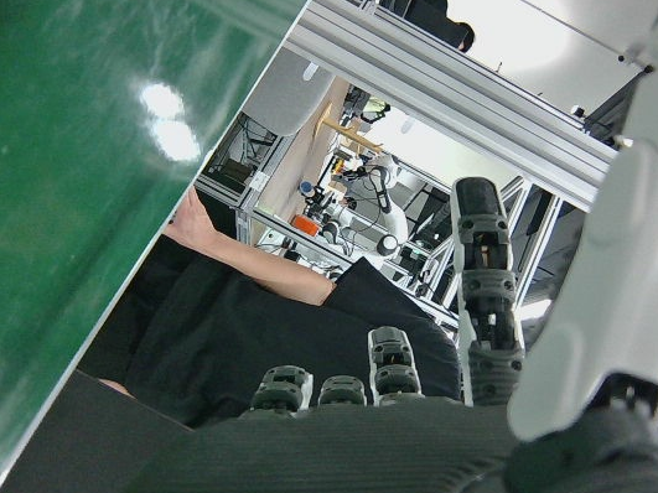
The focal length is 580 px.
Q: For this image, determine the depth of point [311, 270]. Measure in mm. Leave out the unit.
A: 1222
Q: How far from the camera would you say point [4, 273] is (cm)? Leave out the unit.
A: 17.0
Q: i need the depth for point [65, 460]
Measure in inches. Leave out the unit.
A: 21.5
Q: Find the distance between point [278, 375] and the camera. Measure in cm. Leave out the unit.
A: 18.9
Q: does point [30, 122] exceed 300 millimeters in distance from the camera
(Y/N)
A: N
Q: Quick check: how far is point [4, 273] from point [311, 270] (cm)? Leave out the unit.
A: 105.4
